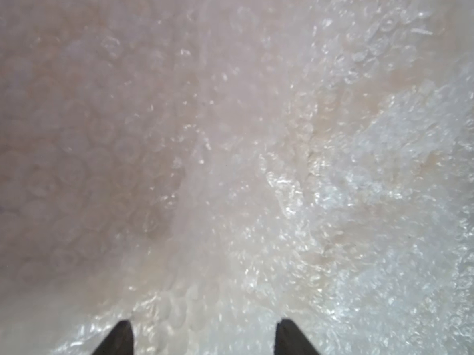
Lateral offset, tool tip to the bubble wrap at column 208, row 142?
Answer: right by 3 mm
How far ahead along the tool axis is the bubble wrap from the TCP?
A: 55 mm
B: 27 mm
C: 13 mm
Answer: A
